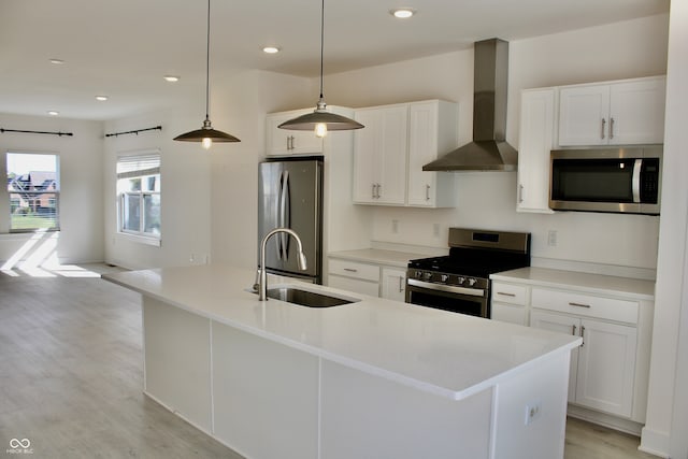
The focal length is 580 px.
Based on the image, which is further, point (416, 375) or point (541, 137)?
point (541, 137)

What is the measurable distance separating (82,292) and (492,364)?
22.3 ft

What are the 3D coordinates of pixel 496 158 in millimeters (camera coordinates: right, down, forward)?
(1097, -512, 4180)

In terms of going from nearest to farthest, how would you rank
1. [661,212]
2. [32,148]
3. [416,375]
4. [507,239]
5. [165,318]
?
[416,375], [661,212], [165,318], [507,239], [32,148]

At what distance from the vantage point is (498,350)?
7.24 feet

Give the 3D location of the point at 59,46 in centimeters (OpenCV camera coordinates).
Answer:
(-233, -149, 474)

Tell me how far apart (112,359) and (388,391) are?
3173mm

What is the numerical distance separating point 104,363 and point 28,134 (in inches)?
249

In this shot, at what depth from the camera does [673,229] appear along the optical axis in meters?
3.12

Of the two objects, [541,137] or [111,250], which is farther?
[111,250]

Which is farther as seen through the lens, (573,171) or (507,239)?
(507,239)

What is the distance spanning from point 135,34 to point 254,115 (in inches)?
58.8

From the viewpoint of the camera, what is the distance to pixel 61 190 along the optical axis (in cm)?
993

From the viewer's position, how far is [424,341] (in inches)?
91.6

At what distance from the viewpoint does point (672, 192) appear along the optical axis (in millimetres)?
3123

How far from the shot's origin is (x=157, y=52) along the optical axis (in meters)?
4.89

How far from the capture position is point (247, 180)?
5.75 metres

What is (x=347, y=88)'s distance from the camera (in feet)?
18.7

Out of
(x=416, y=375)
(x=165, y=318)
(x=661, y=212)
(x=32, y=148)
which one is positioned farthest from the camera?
(x=32, y=148)

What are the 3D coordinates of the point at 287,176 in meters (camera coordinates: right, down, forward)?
(-0.51, -0.48, 5.28)

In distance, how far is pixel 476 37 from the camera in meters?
4.32

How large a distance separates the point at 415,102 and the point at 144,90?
12.0 feet

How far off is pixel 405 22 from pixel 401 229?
201 centimetres
